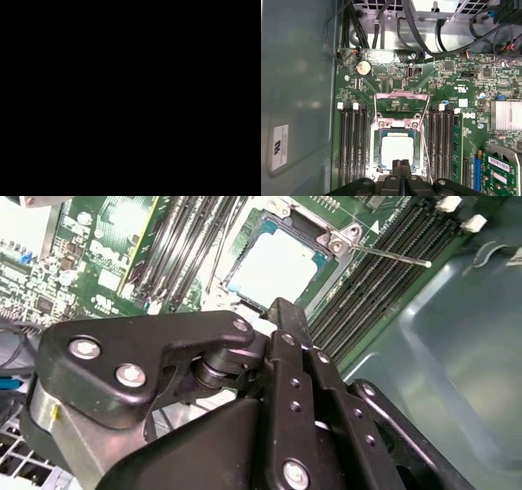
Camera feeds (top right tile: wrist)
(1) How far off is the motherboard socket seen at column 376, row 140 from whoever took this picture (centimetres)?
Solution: Close to 22.7 cm.
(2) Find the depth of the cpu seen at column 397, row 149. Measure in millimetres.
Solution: Roughly 221 mm.
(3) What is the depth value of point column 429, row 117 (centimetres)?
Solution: Close to 23.1 cm.
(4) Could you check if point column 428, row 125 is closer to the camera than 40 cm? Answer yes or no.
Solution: Yes.
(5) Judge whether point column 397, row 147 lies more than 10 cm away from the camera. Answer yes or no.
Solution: Yes.
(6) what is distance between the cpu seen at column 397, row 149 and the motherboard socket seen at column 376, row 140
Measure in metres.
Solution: approx 0.032 m
